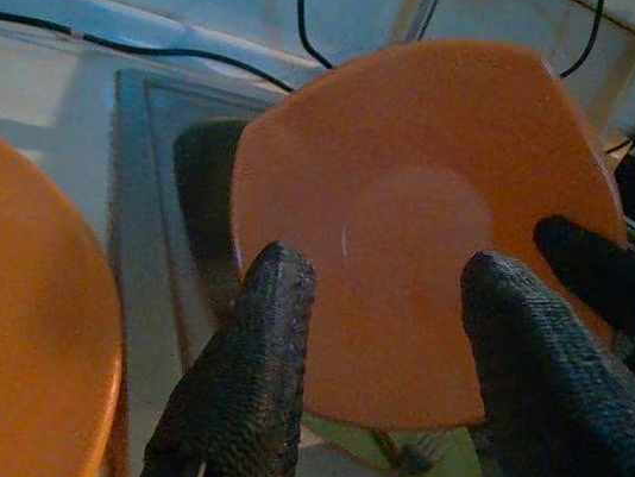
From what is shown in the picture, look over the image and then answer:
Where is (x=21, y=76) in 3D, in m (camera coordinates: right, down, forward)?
(-0.196, -0.108, 0.330)

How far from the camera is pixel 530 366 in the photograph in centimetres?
6.6

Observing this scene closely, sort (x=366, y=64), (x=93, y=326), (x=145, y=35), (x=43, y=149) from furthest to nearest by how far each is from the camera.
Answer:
1. (x=145, y=35)
2. (x=43, y=149)
3. (x=366, y=64)
4. (x=93, y=326)

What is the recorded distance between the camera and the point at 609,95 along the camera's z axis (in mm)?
654

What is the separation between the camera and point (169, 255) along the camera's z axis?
236 mm

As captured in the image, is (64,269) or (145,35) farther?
(145,35)

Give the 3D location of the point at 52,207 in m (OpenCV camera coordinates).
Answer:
(-0.102, -0.012, 0.190)

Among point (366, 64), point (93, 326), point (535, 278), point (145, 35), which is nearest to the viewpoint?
point (535, 278)

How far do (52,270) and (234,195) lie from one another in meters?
0.081

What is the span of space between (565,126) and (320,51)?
341 mm

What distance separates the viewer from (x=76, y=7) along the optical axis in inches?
15.85

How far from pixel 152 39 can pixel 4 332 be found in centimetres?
34.2

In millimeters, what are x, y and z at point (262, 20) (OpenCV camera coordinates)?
(-53, -210, 468)

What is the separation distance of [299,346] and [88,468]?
0.102 meters

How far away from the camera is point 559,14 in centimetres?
56.0

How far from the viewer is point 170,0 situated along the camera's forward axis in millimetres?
433

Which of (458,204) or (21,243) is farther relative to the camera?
(458,204)

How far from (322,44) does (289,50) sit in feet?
0.120

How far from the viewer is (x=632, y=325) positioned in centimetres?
18.7

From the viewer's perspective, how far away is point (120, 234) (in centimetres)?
23.6

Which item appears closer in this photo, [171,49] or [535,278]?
[535,278]

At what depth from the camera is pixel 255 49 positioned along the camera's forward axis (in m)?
0.476

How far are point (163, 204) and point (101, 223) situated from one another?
3.7 centimetres
